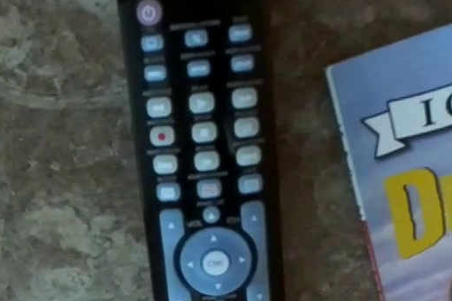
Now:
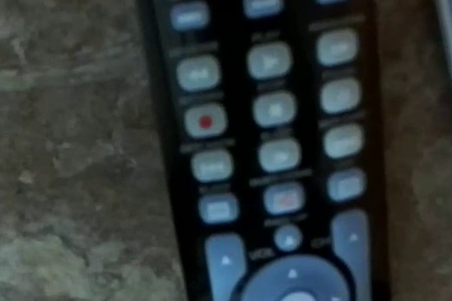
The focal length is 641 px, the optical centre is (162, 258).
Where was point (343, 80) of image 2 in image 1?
[248, 118]
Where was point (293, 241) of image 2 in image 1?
[214, 216]
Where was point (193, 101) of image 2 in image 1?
[155, 124]
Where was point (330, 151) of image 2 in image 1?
[239, 161]
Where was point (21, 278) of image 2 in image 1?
[45, 234]
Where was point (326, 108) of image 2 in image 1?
[237, 134]
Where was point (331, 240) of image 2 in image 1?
[240, 219]
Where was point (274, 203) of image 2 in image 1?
[203, 191]
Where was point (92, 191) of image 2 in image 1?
[96, 178]
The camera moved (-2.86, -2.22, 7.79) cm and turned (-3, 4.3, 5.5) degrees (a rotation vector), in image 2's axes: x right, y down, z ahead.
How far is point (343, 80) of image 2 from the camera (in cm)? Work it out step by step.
Match in image 1: (248, 118)
Lens distortion: small
With the camera's turn undone = (248, 118) rotated by (3, -4.3, -5.5) degrees = (185, 78)
Disparity in x = 185 − 343 = -158 px
Pixels from centre = 185 − 162 = 23 px
Depth = (focal length × move right − pixels from centre × move ahead) ÷ disparity = (641 × (-2.86) − 23 × 7.79) ÷ (-158) = (-1833.26 − 179.17) ÷ (-158) = -2012.43 ÷ (-158) = 12.7 cm
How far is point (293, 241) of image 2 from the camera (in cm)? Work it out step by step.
Match in image 1: (214, 216)
Lens distortion: small
With the camera's turn undone = (214, 216) rotated by (3, -4.3, -5.5) degrees = (160, 180)
Disparity in x = 160 − 293 = -133 px
Pixels from centre = 160 − 162 = -2 px
Depth = (focal length × move right − pixels from centre × move ahead) ÷ disparity = (641 × (-2.86) − (-2) × 7.79) ÷ (-133) = (-1833.26 − (-15.58)) ÷ (-133) = -1817.68 ÷ (-133) = 13.7 cm
